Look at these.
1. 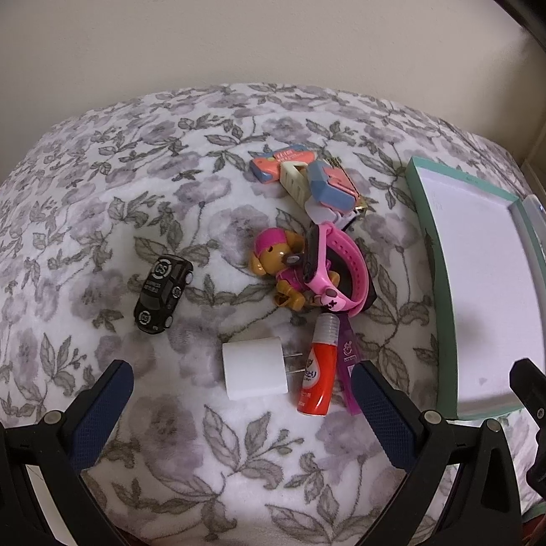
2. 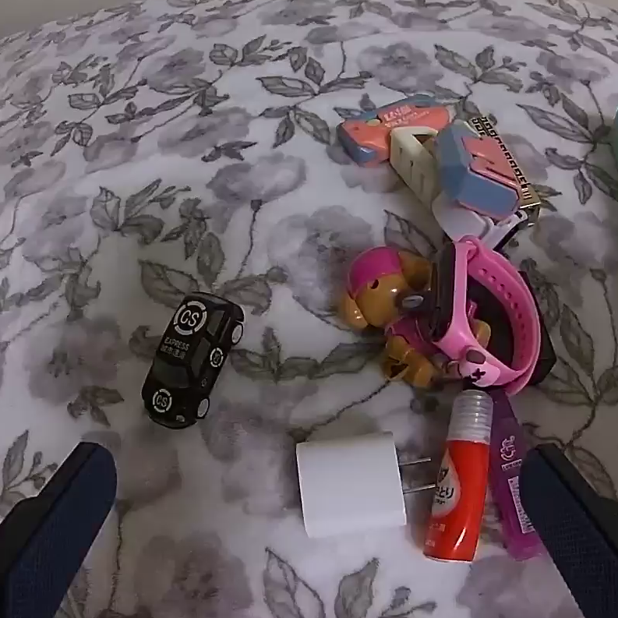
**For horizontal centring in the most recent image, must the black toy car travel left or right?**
right

